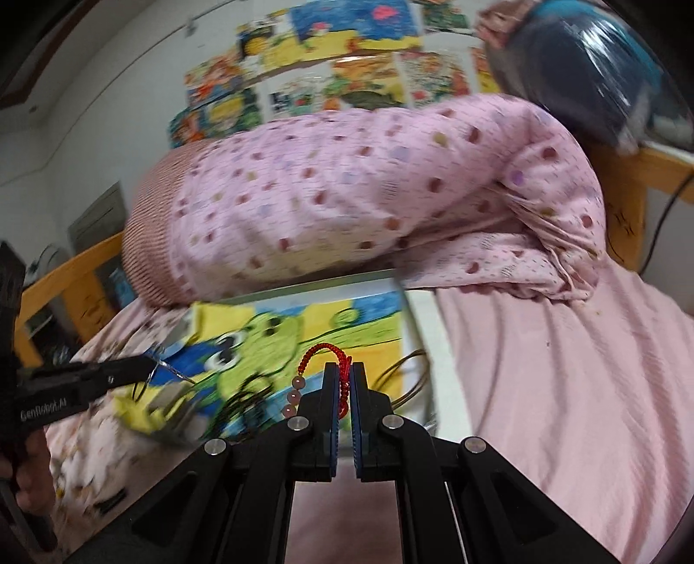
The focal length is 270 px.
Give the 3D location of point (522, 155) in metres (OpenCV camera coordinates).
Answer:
(0.210, -0.172, 0.224)

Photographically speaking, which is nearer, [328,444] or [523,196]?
[328,444]

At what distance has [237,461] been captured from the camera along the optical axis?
0.212ft

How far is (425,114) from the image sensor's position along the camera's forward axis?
25.2 cm

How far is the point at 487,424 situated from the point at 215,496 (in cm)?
19.1

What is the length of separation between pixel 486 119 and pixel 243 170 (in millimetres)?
367

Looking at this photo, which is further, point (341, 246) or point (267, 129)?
point (267, 129)

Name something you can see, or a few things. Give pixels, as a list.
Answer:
- red cord bracelet (344, 370)

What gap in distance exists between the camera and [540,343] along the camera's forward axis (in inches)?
8.34

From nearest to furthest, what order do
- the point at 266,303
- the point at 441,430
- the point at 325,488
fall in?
the point at 325,488 < the point at 441,430 < the point at 266,303

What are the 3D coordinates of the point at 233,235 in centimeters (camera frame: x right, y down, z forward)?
(-15.6, -9.5, 35.2)

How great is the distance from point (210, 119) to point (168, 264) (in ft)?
2.967

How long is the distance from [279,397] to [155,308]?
475mm

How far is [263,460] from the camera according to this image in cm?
6.1

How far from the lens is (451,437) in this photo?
17.4 centimetres

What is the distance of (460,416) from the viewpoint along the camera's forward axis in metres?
0.188

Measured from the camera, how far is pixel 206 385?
11.35 inches

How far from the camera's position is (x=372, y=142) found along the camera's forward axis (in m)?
0.277
